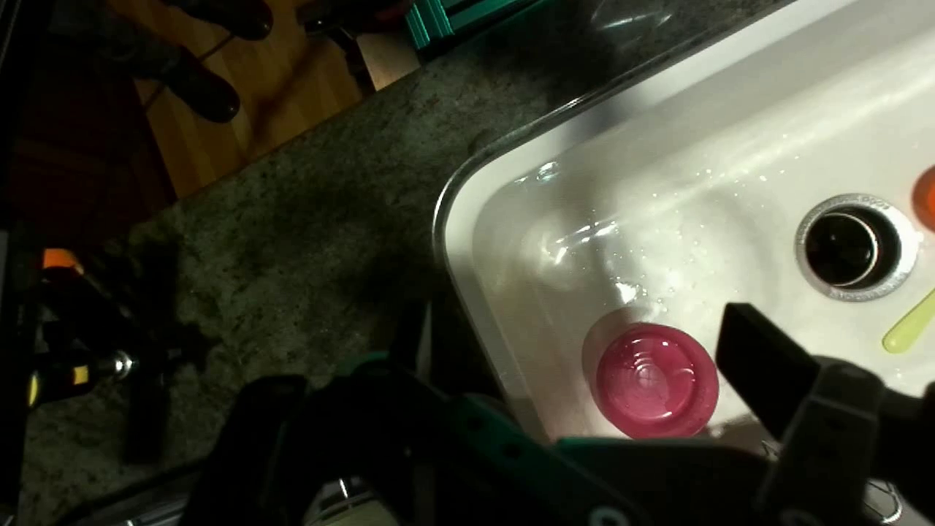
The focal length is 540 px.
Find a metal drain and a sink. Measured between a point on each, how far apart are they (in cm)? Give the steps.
Metal drain: at (898, 256), depth ≈ 55.5 cm
Sink: at (738, 237), depth ≈ 58.2 cm
Difference in the image plane ≈ 15.3 cm
Depth difference = 58.2 - 55.5 = 2.7 cm
Straight-line distance = √(difference in the image plane² + depth difference²) = √(15.3² + 2.7²) = 15.5 cm
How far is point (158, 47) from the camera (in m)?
1.432
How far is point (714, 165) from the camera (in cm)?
58.8
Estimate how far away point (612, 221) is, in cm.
60.4
